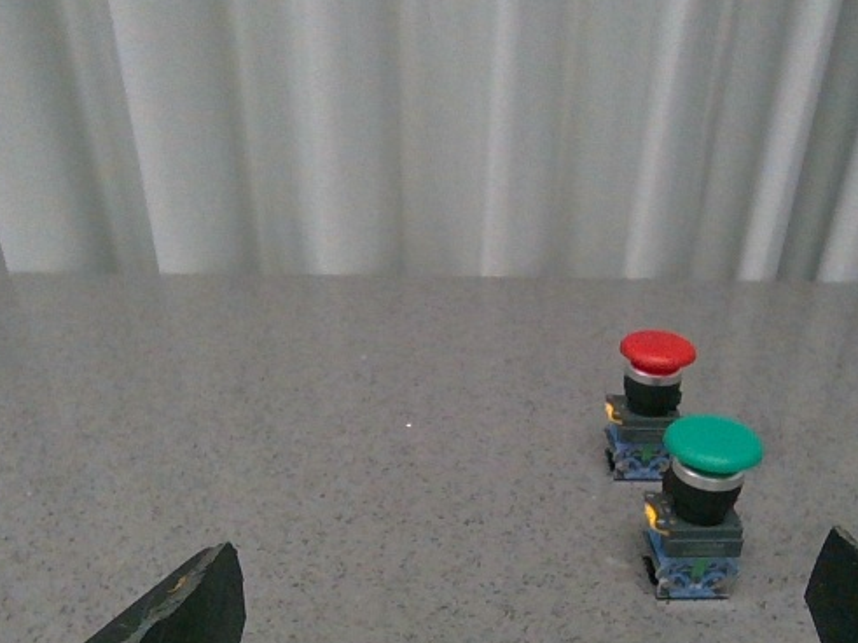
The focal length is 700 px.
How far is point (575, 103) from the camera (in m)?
0.627
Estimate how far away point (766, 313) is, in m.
0.601
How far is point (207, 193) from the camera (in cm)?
65.1
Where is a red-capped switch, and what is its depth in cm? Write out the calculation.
Location: (656, 352)
Opposite edges: (621, 352), (694, 352)
Size in pixels = 694 - 621 = 73 px
Actual size ≈ 3.6 cm
Distance = focal length · actual size / size in pixels = 700 · 3.6 / 73 = 34.5 cm
